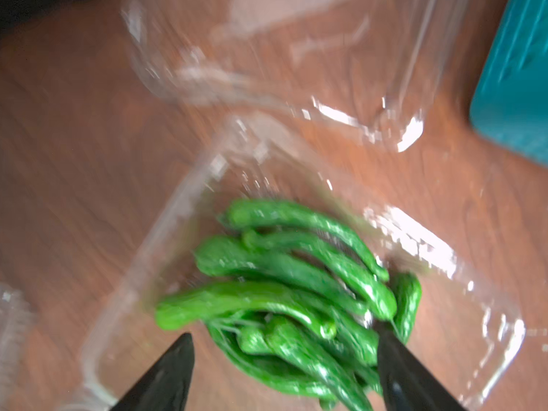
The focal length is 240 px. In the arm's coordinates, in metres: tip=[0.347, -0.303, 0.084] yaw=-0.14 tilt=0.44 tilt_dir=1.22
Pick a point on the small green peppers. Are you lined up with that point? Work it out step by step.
Small green peppers: pixel (284, 277)
Where the gripper would land: (283, 295)
Error right in the image ≈ 0.000 m
Error up in the image ≈ 0.006 m
Image right, in the arm's axes = (cos(yaw), sin(yaw)) = (cos(-0.14), sin(-0.14)) = (0.990, -0.140)
Image up, in the arm's axes = (-sin(yaw), cos(yaw)) = (0.140, 0.990)
Move = error right × image right + error up × image up = 0.000 × (0.990, -0.140) + 0.006 × (0.140, 0.990) = (0.001, 0.006) m
New position = tip + move = (0.347, -0.303) + (0.001, 0.006) = (0.348, -0.297) m
Length of the move = √(0.001² + 0.006²) = 0.006 m
Lined up (within 0.02 m)? 0.006 < 0.02, so yes
